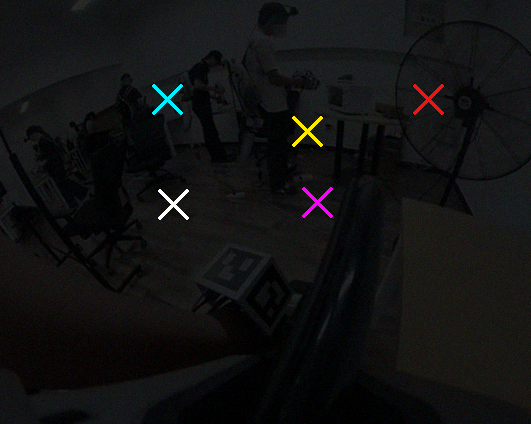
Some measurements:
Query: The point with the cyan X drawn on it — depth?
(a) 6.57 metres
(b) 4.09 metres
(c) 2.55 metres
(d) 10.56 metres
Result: (b)
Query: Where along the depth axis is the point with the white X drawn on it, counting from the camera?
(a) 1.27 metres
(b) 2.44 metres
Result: (b)
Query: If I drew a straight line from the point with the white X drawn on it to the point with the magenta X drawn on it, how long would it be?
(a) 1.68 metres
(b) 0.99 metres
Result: (a)
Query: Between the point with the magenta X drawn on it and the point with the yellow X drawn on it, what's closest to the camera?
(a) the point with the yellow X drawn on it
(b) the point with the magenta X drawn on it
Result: (b)
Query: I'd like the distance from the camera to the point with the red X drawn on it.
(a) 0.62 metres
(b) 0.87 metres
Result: (b)
